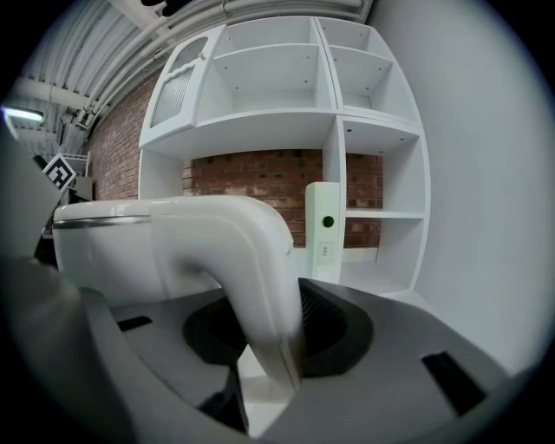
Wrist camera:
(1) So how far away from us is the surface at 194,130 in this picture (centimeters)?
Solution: 33.2 centimetres
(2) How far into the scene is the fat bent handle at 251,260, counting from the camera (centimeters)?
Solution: 5.7 centimetres
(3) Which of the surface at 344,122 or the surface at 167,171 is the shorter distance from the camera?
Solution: the surface at 344,122
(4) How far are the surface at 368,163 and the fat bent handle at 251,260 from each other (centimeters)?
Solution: 75.5 centimetres
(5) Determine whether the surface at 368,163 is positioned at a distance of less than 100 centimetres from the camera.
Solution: yes
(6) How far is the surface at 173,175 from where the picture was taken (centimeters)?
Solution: 53.9 centimetres
